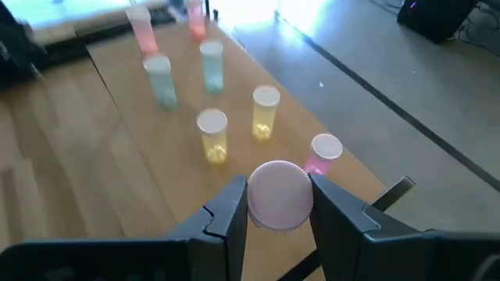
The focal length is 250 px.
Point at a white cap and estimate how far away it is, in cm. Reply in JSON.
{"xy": [212, 119], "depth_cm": 22.4}
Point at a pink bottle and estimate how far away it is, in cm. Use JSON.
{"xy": [325, 144], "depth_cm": 21.9}
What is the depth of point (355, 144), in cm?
150.9
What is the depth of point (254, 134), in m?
0.294
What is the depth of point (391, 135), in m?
1.564
